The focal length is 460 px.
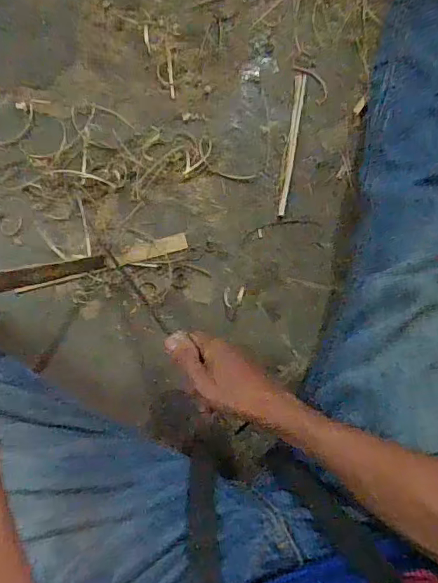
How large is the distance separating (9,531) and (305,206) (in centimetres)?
53.6

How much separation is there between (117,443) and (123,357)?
0.202 metres

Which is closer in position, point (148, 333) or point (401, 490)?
point (401, 490)

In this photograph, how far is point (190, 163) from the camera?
2.175 ft

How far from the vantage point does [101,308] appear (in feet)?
2.094

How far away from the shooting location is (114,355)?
64.2 centimetres

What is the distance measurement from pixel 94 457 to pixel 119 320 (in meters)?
0.238

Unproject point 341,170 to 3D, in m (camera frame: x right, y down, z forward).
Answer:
(0.182, -0.180, 0.688)

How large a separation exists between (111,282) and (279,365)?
260mm

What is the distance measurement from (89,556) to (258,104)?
611mm

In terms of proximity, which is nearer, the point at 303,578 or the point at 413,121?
the point at 303,578

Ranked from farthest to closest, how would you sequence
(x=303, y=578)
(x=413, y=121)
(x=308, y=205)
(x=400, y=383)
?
(x=308, y=205), (x=413, y=121), (x=400, y=383), (x=303, y=578)

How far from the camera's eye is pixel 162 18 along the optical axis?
695mm

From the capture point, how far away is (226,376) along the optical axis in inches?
19.62

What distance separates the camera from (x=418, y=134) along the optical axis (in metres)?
0.578

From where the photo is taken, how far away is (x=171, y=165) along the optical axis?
659mm

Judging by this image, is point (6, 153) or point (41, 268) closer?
point (41, 268)

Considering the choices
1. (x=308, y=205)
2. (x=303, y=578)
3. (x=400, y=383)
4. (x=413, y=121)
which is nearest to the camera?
(x=303, y=578)

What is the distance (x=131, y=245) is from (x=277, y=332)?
23.8cm

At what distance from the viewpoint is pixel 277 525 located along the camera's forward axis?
373mm

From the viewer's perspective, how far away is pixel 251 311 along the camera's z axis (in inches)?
25.64

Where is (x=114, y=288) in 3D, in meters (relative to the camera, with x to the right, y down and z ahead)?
(-0.144, -0.005, 0.637)

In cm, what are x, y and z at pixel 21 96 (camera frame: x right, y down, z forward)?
(-27.9, -27.7, 65.4)
